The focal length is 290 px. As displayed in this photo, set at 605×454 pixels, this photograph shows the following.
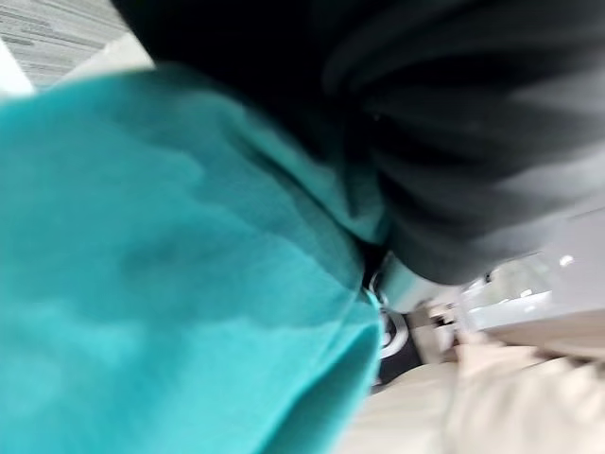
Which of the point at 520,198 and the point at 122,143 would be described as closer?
the point at 520,198

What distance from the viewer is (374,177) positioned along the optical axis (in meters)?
0.092

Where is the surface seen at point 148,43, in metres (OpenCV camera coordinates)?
(-0.054, -0.064, 0.095)

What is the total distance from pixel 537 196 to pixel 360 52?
5.3 cm

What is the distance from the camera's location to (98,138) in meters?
0.099

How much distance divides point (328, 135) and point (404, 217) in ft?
0.115

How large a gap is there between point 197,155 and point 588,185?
0.102 meters

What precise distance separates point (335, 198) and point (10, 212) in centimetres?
9.5

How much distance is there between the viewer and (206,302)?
0.088 metres

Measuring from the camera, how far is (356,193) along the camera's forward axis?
96 mm

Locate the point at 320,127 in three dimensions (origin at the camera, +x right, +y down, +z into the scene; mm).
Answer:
(3, -35, 91)

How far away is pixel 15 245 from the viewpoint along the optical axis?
7.5cm

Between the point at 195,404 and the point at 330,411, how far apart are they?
0.146 feet

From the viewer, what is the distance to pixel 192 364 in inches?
3.17

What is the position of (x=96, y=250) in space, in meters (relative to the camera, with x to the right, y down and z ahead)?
(-0.073, 0.005, 0.098)

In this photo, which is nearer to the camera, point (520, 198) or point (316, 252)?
point (520, 198)

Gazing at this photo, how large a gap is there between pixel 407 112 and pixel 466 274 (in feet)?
0.192

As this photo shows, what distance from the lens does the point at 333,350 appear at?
4.04 inches

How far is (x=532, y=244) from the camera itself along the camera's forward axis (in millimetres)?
83

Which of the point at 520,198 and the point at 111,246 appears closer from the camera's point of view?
the point at 520,198

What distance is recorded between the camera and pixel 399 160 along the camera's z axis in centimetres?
7.4
